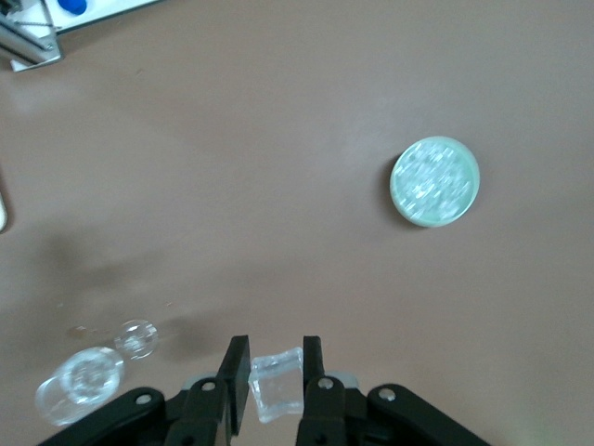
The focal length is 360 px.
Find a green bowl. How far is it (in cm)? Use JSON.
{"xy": [433, 178], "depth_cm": 58.3}
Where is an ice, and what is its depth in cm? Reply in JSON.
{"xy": [277, 373], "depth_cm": 16.3}
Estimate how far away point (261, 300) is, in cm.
62.8
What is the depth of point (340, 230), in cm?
61.7
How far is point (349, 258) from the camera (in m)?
0.620
